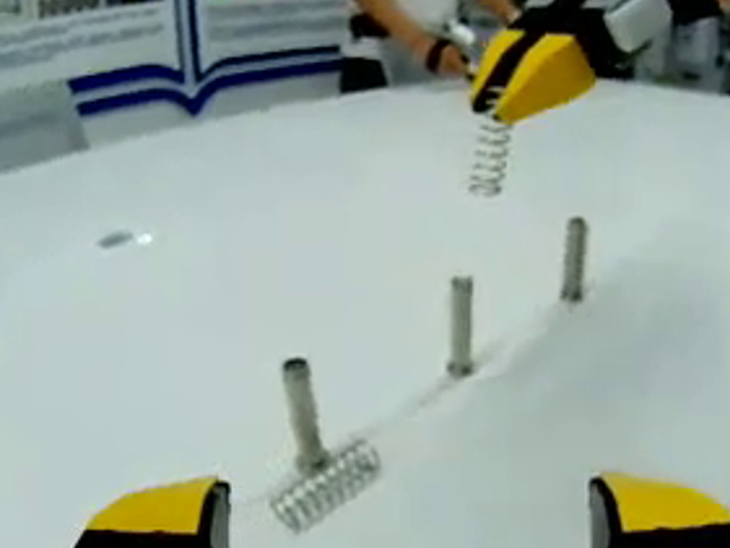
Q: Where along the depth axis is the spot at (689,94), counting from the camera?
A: The depth is 130.0cm.
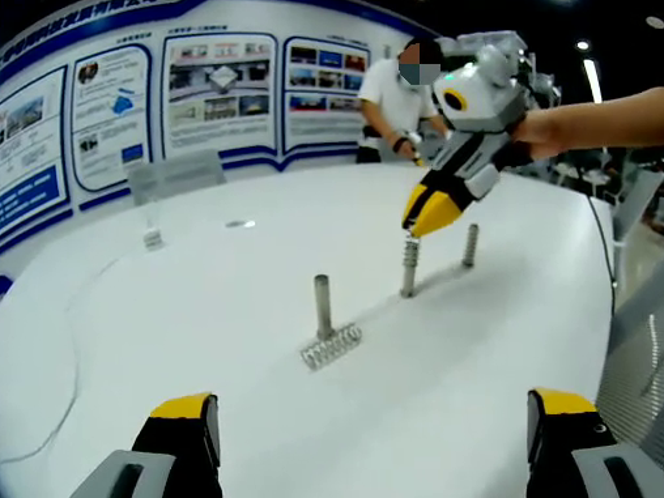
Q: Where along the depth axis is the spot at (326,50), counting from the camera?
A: The depth is 209.4cm.
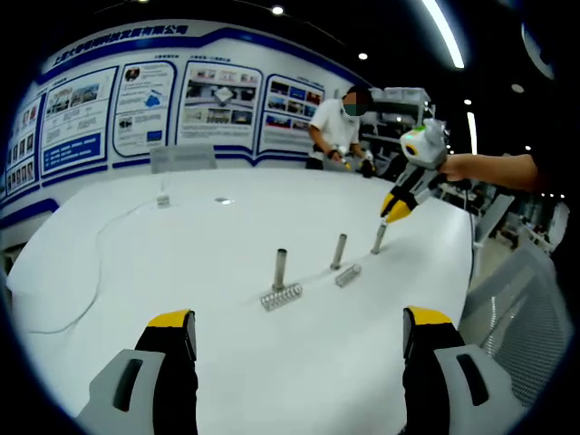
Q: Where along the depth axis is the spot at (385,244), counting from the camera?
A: The depth is 39.8cm.
